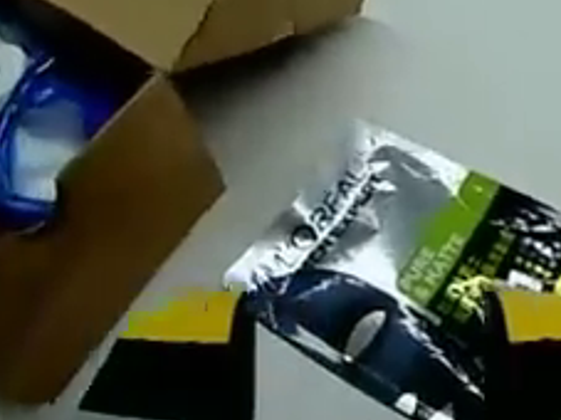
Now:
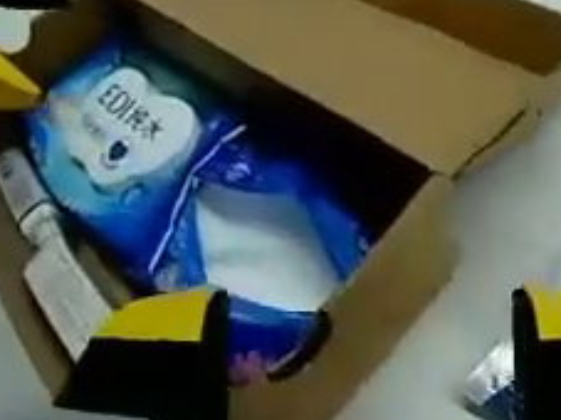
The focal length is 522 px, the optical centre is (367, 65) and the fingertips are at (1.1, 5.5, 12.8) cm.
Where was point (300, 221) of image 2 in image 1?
[77, 129]
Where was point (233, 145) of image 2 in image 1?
[43, 75]
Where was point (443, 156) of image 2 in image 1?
[170, 59]
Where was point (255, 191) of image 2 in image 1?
[53, 110]
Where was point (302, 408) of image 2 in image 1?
[68, 285]
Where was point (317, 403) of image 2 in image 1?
[86, 285]
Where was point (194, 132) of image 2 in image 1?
[21, 70]
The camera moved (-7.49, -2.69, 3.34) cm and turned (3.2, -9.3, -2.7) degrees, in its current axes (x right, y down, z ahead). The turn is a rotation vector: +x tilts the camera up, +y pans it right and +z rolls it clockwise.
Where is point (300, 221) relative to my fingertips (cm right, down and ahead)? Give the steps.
Same point in image 1: (77, 129)
Lens distortion: too large to triangulate
Estimated depth ≈ 21.7 cm
Right of the camera ≈ -2.9 cm
Down from the camera ≈ 6.7 cm
From the fingertips = (right, down, depth) − fingertips = (-2.9, 6.7, 21.7) − (1.1, 5.5, 12.8) = (-4.0, 1.2, 8.9) cm
Would closing now pinch that exact spot? no
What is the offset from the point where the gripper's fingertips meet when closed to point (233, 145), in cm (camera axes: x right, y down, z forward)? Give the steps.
Same point in image 1: (43, 75)
Lens distortion: too large to triangulate
Estimated depth ≈ 25.1 cm
Right of the camera ≈ -6.6 cm
Down from the camera ≈ 4.0 cm
From the fingertips = (right, down, depth) − fingertips = (-6.6, 4.0, 25.1) − (1.1, 5.5, 12.8) = (-7.7, -1.5, 12.3) cm
Would closing now pinch that exact spot? no
